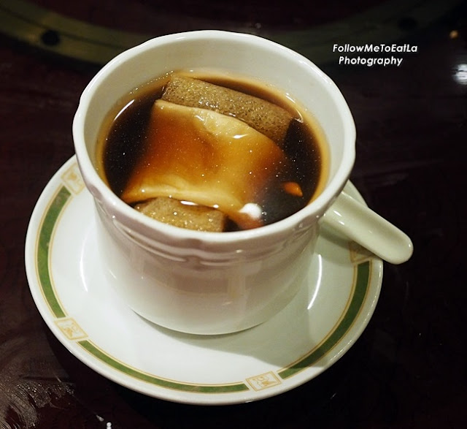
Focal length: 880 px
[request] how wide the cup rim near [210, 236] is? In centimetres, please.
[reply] Maybe 9.2 cm.
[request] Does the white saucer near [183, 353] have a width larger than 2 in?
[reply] yes
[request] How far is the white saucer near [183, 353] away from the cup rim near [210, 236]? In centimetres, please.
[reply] Somewhere around 6.8 cm.
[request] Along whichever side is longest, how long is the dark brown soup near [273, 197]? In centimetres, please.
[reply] close to 8.6 cm
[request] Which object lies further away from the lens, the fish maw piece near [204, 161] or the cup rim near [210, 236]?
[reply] My answer is the fish maw piece.
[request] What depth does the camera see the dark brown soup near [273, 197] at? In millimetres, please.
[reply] It's roughly 323 mm from the lens.
